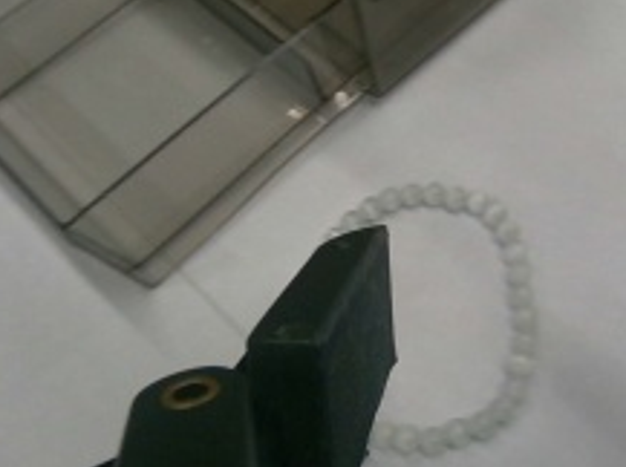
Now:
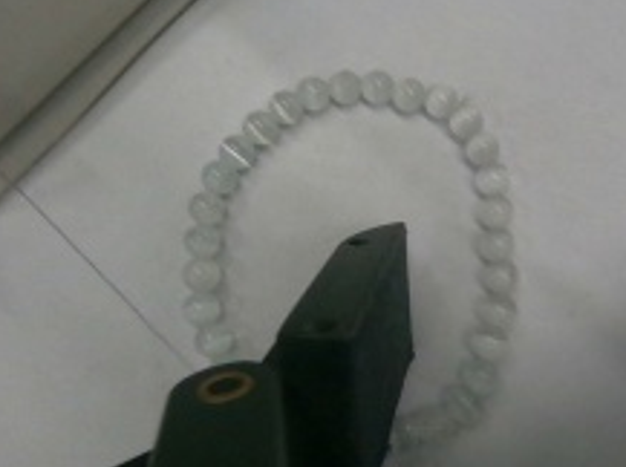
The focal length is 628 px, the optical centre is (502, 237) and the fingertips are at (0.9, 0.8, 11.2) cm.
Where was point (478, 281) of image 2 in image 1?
[509, 322]
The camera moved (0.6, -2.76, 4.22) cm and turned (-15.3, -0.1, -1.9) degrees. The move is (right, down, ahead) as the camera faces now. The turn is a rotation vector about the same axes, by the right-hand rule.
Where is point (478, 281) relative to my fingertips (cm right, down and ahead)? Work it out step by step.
In image 1: (509, 322)
Lens distortion: small
Corrected for the turn = (509, 322) rotated by (15.3, 0.1, 1.9) degrees = (510, 154)
Parallax in y = 154 - 281 = -127 px
Pixels from centre = 154 - 237 = -83 px
Depth = (focal length * move down - pixels from centre * move ahead) / parallax = (628 * (-2.76) - (-83) * 4.22) / (-127) = (-1733.28 - (-350.26)) / (-127) = -1383.02 / (-127) = 10.9 cm
Right of the camera = (x - centre x) * depth / focal length = (478 - 502) * 10.9 / 628 = -0.4 cm
Down from the camera = (y - centre y) * depth / focal length = (281 - 237) * 10.9 / 628 = 0.8 cm
From the fingertips = (right, down, depth) - fingertips = (-0.4, 0.8, 10.9) - (0.9, 0.8, 11.2) = (-1.3, 0.0, -0.3) cm
Between the fingers? yes
